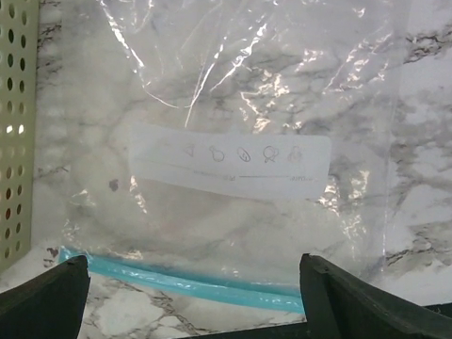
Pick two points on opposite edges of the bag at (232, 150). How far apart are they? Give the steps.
True span ≈ 24.5 cm
Edges: (69, 149), (388, 151)
Span in the image = sqrt((388 - 69)^2 + (151 - 149)^2) = 319 px
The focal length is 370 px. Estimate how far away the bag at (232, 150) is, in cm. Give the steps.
Distance from the camera = focal length * true span / span in the image = 370 * 24.5 / 319 = 28.4 cm
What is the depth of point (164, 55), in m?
0.270
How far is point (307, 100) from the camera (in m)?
0.272
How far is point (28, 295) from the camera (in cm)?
10.3
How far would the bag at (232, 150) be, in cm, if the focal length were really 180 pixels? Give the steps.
Distance from the camera = focal length * true span / span in the image = 180 * 24.5 / 319 = 13.8 cm
